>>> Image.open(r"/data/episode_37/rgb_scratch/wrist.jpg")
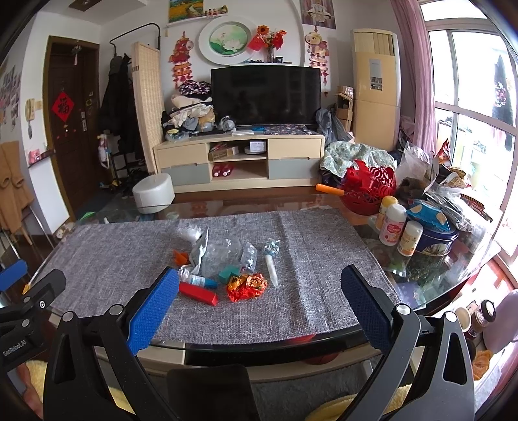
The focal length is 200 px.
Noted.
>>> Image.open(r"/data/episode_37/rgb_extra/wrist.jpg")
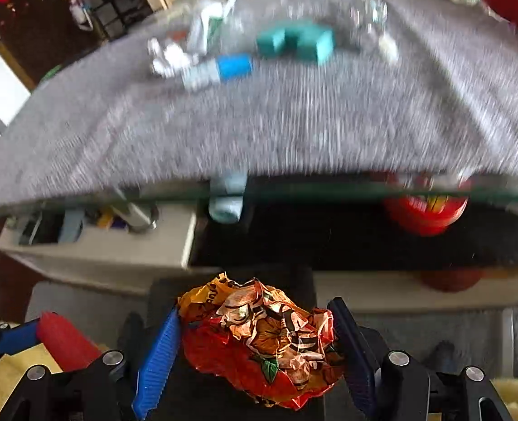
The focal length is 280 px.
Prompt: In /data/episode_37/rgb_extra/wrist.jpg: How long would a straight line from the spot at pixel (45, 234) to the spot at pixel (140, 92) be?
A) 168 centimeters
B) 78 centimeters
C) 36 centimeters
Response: C

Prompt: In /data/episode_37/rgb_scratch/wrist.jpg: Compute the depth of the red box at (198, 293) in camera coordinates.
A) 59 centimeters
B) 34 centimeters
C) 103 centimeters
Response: B

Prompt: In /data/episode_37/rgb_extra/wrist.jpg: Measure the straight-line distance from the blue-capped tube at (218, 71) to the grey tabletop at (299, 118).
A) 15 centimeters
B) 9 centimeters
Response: B

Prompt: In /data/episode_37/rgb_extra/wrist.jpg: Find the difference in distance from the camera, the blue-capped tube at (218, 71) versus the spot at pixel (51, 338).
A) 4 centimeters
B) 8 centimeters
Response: B

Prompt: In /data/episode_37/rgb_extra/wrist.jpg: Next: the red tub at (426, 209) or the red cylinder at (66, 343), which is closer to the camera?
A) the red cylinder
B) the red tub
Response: A

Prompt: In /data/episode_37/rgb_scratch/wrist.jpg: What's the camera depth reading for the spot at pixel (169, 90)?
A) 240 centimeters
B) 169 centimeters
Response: B

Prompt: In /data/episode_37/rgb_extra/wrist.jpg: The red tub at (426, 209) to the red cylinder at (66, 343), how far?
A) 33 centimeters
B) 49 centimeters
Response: A

